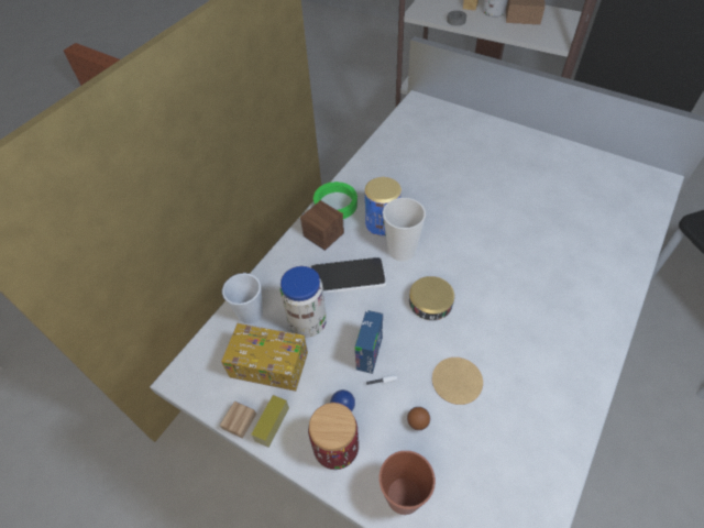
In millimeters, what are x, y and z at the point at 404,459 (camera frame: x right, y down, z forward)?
(76, 285, 760)

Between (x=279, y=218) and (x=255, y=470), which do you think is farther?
(x=279, y=218)

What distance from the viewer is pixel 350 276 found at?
1.041 m

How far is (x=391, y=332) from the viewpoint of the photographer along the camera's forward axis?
970 mm

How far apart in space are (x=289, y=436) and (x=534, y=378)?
1.412 ft

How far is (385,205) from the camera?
40.62 inches

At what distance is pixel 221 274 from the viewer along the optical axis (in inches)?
64.51

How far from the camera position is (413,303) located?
3.184 ft

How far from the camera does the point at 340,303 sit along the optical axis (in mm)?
1013

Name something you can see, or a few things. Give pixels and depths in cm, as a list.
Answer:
- jar [333,436]: 75.3 cm
- cup [406,481]: 80.6 cm

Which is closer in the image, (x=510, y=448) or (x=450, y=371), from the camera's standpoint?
(x=510, y=448)

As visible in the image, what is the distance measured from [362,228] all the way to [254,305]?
0.312 meters

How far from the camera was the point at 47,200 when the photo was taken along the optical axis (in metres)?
1.006

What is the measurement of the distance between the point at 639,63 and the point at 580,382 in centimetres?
152.3

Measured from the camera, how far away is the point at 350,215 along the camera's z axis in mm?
1148

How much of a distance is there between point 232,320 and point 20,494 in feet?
3.862

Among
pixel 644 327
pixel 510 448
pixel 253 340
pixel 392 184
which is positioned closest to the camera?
pixel 510 448

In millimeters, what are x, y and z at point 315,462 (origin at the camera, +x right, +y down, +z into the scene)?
(-59, 318, 831)
